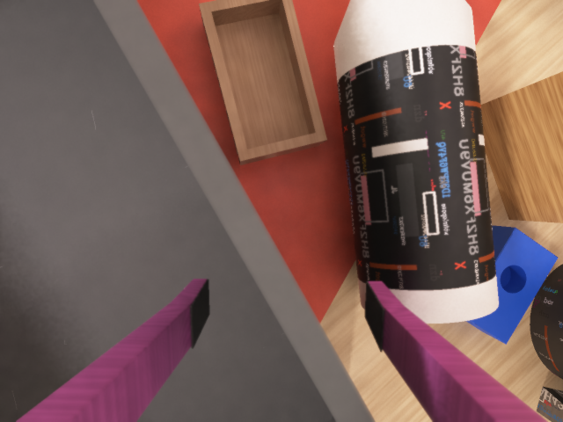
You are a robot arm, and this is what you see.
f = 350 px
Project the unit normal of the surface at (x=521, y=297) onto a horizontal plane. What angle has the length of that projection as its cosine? 90°.
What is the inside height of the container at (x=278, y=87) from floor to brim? 1.6 cm.
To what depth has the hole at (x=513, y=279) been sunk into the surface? 1.2 cm.
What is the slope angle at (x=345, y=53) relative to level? 76°.
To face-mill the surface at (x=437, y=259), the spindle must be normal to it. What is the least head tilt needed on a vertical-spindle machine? 16°.
